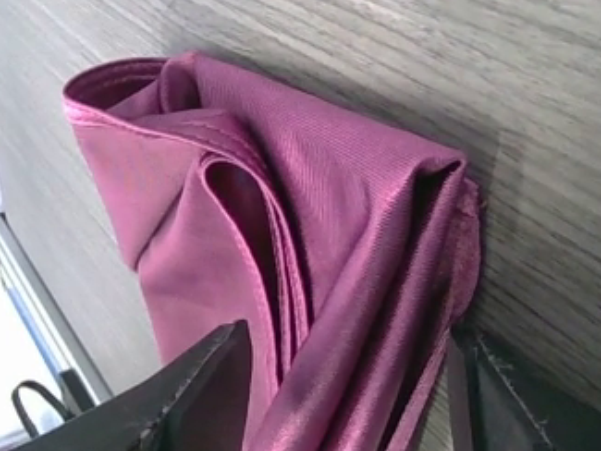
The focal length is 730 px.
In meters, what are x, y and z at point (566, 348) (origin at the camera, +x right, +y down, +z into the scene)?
(0.048, 0.022, 0.127)

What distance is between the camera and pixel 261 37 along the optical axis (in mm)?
190

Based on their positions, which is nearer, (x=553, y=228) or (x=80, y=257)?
(x=553, y=228)

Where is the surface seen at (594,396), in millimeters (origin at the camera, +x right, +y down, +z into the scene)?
(52, 30, 124)

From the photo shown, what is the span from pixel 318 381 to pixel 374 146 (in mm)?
48

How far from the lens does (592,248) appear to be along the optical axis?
116mm

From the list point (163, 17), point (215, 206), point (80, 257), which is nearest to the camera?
point (215, 206)

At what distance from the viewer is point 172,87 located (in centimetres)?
20.5

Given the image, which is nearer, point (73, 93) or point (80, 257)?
point (73, 93)

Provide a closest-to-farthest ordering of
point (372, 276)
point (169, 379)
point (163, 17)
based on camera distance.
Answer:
point (169, 379), point (372, 276), point (163, 17)

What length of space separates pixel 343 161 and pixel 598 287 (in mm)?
56

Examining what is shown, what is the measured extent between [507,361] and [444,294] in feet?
0.091

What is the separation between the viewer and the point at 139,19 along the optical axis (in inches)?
10.11

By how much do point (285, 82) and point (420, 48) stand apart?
0.175 feet

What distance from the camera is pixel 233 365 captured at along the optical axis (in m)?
0.132

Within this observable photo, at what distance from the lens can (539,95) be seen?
11.8cm

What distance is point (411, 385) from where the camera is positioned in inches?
5.91

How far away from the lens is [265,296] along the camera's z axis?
181 mm

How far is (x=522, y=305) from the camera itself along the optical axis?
0.438 feet

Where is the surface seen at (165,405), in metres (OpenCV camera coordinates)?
(-0.018, 0.024, 0.099)

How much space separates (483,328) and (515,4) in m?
0.063

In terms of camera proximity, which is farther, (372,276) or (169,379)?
(372,276)

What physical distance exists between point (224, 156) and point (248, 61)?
41 millimetres
